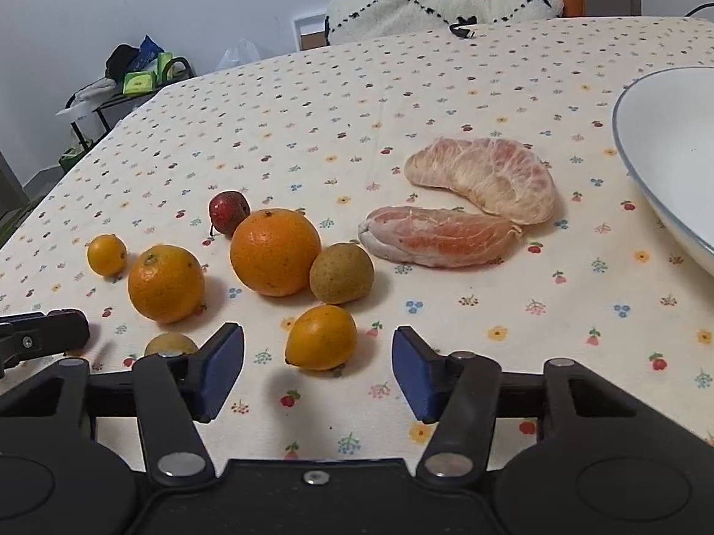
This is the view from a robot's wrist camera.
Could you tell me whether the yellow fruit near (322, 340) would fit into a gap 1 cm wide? nope
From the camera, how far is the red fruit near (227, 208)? 25.2 cm
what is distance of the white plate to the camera 19.5 cm
